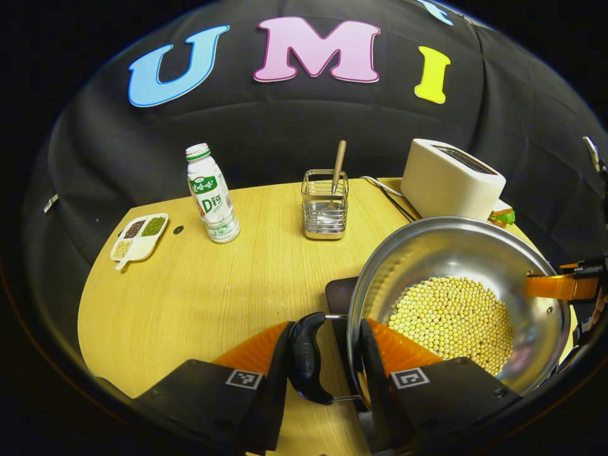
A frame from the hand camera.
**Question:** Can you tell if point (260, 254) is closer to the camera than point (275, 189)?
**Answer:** Yes.

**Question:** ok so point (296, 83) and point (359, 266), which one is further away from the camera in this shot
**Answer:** Ranking point (296, 83) and point (359, 266) by depth, the farther comes out as point (296, 83).

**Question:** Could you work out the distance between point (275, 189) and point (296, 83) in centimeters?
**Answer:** Straight-line distance, point (275, 189) to point (296, 83): 36.1 centimetres.

